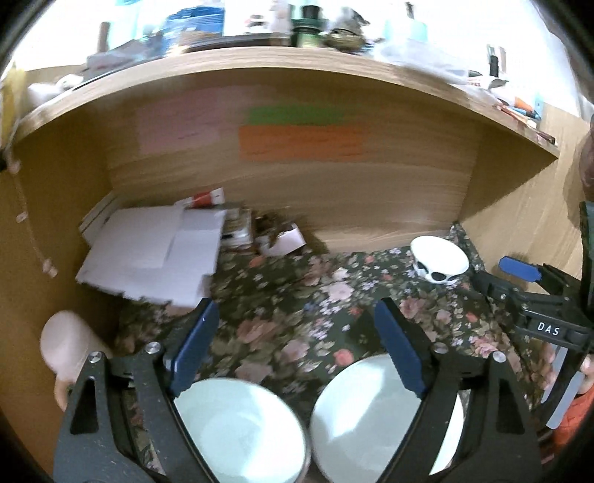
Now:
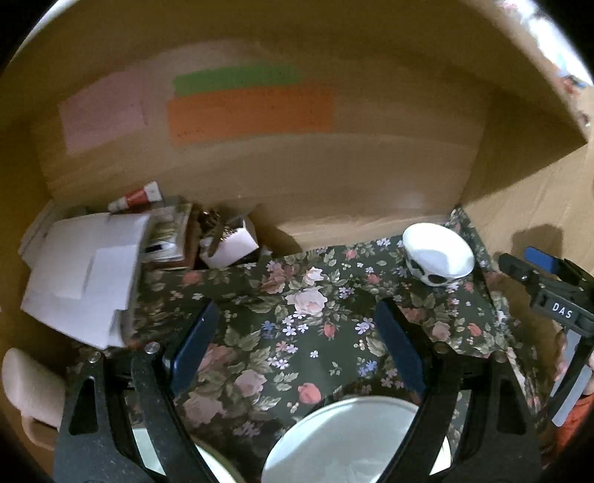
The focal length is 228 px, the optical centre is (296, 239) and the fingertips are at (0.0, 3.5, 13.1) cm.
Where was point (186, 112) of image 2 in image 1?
[254, 138]
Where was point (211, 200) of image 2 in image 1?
[264, 208]
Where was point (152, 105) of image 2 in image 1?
[227, 127]
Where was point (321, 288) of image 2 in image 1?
[348, 282]
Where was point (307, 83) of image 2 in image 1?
[346, 125]
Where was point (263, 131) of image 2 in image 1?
[312, 158]
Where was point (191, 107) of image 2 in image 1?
[259, 134]
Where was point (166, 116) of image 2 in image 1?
[238, 138]
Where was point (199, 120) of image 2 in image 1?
[265, 145]
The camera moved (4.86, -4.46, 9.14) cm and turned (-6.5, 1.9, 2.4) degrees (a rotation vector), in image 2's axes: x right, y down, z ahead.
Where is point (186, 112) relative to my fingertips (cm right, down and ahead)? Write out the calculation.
In image 1: (254, 138)
Lens distortion: too large to triangulate
Estimated depth ≈ 21.7 cm
Right of the camera ≈ -13.1 cm
Down from the camera ≈ -15.1 cm
From the fingertips = (right, down, depth) - fingertips = (-13.1, -15.1, 21.7) - (0.0, 3.5, 13.1) = (-13.1, -18.6, 8.6) cm
If I closed now, would that point be between the fingertips? no
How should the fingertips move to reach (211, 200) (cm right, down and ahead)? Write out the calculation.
In image 1: (264, 208)
Lens distortion: too large to triangulate
Estimated depth ≈ 30.6 cm
Right of the camera ≈ -12.1 cm
Down from the camera ≈ -5.6 cm
From the fingertips = (right, down, depth) - fingertips = (-12.1, -5.6, 30.6) - (0.0, 3.5, 13.1) = (-12.1, -9.1, 17.5) cm
If I closed now, would that point be between the fingertips? no
